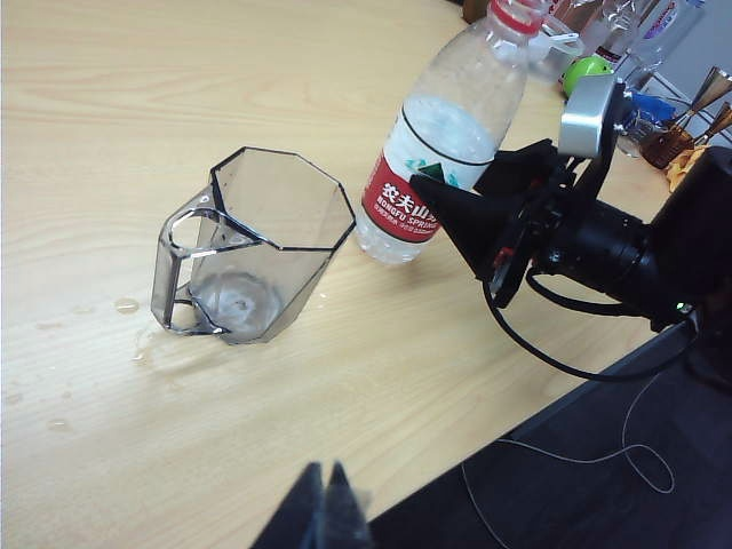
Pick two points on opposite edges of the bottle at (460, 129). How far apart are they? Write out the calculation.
True size ≈ 7.3 cm
Opposite edges: (403, 101), (497, 148)
Apparent size = sqrt((497 - 403)^2 + (148 - 101)^2) = 105 px
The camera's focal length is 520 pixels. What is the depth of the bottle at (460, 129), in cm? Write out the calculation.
Depth = focal length * true size / apparent size = 520 * 7.3 / 105 = 36.2 cm
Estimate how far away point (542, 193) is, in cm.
34.1
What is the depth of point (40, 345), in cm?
28.0
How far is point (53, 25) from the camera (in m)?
0.461
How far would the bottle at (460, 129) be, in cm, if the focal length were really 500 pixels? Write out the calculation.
Depth = focal length * true size / apparent size = 500 * 7.3 / 105 = 34.8 cm
